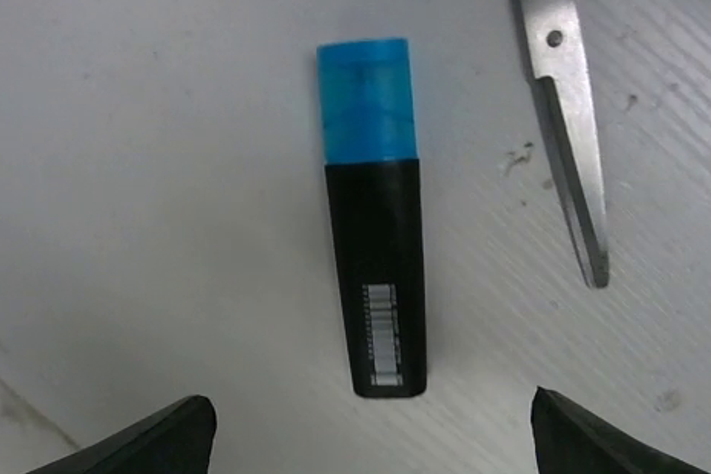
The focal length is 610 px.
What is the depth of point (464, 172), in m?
0.18
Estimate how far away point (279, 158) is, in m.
0.18
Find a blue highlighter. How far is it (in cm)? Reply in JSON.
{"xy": [364, 75], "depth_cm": 16.3}
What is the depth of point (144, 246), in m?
0.20
